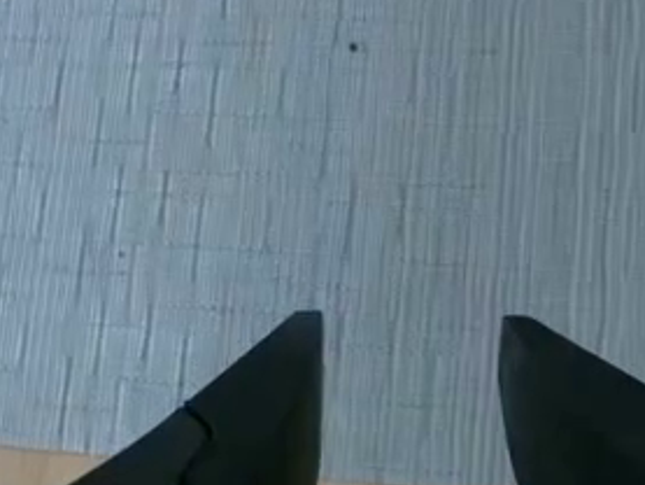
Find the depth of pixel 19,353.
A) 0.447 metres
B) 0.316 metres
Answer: B
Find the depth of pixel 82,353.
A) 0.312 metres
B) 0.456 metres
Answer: A
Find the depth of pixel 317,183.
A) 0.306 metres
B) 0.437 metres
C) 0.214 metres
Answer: A
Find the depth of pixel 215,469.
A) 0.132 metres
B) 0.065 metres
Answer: B
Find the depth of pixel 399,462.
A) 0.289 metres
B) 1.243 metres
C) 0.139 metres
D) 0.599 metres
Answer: A
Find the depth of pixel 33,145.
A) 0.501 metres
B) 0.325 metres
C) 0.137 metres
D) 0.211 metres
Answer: B
